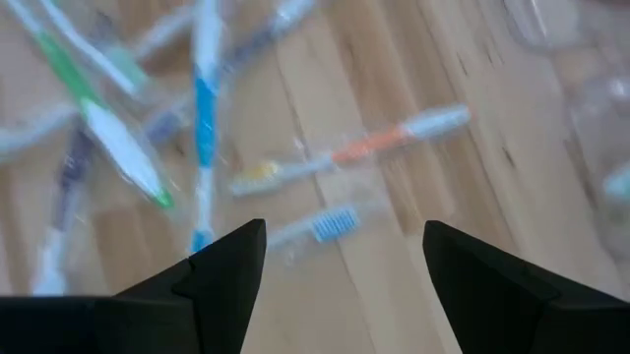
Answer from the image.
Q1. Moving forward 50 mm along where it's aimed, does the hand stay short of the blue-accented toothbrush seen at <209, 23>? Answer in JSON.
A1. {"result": true}

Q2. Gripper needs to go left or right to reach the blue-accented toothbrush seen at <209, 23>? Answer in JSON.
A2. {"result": "left"}

